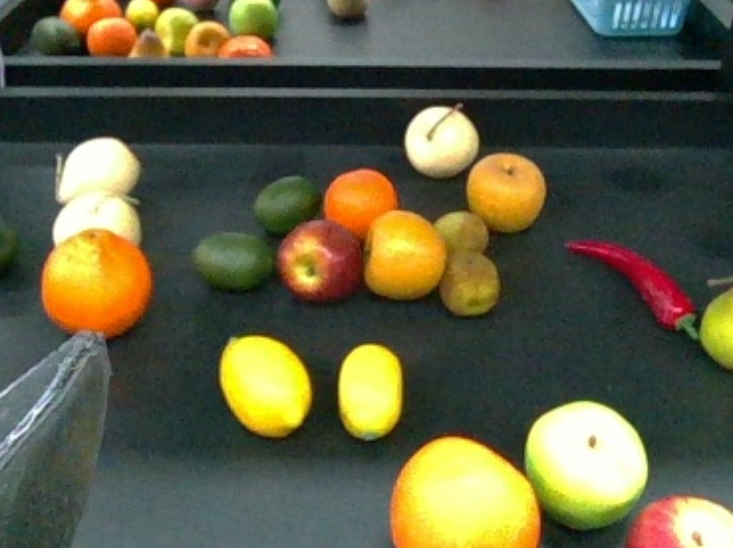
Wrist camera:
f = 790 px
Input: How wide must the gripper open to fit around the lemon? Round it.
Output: about 7 cm
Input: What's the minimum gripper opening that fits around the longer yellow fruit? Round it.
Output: about 5 cm
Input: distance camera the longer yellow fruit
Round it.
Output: about 61 cm
